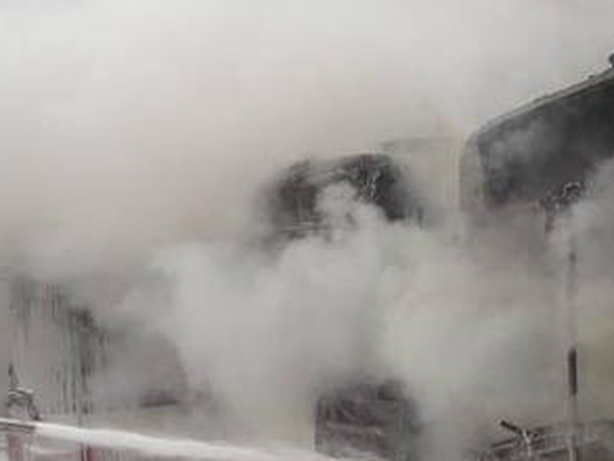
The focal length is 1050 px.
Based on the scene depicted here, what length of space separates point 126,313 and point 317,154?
1871mm

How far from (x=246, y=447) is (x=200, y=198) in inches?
71.5

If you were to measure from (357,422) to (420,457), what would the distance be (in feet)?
1.61

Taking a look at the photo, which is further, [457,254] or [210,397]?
[210,397]

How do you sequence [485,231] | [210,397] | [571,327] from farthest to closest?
[210,397], [485,231], [571,327]

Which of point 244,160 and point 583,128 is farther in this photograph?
point 244,160

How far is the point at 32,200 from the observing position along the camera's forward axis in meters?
8.41

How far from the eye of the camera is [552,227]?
419 centimetres

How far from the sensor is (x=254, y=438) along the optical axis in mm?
6968

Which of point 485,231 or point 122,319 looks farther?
point 122,319

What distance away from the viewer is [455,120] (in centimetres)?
807

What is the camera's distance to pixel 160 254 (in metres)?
7.53

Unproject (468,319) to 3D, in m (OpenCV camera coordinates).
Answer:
(0.75, 0.41, 4.87)

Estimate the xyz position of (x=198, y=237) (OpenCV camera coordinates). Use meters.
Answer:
(-0.76, 0.06, 7.48)

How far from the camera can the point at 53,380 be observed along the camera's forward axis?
8234 mm

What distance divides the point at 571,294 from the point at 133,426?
461 cm

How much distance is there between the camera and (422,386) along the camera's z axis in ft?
17.0

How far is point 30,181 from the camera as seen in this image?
27.4ft

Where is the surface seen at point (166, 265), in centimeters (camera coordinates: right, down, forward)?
(-98, 25, 743)

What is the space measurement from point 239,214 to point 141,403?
168 cm

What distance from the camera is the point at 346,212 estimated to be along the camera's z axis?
5.93 m

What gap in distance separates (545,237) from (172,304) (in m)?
3.61

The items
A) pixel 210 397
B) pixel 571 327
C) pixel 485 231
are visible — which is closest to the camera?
pixel 571 327
